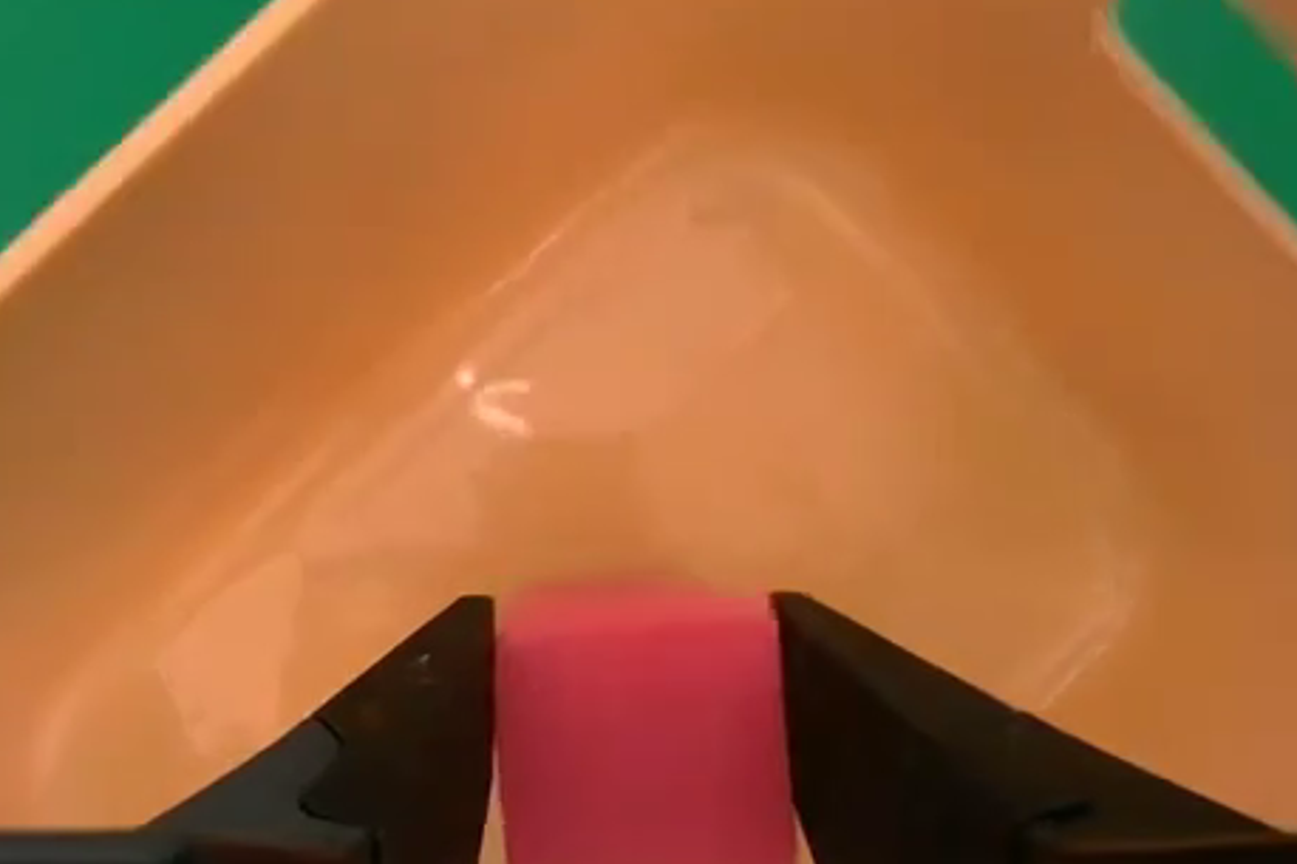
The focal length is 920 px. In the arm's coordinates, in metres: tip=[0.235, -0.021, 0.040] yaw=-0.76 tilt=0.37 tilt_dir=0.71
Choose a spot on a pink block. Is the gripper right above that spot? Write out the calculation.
Pink block: pixel (635, 743)
Going straight down, the gripper lands at: (622, 642)
Gap right in the image ≈ -0.001 m
Gap up in the image ≈ -0.008 m
Image right, in the arm's axes = (cos(yaw), sin(yaw)) = (cos(-0.76), sin(-0.76)) = (0.725, -0.689)
Image up, in the arm's axes = (-sin(yaw), cos(yaw)) = (0.689, 0.725)
Move = gap right × image right + gap up × image up = -0.001 × (0.725, -0.689) + (-0.008) × (0.689, 0.725) = (-0.006, -0.005) m
Target = tip + move = (0.235, -0.021) + (-0.006, -0.005) = (0.229, -0.026) m
Length of the move = √((-0.006)² + (-0.005)²) = 0.008 m
Lined up (within 0.02 m)? 0.008 < 0.02, so yes
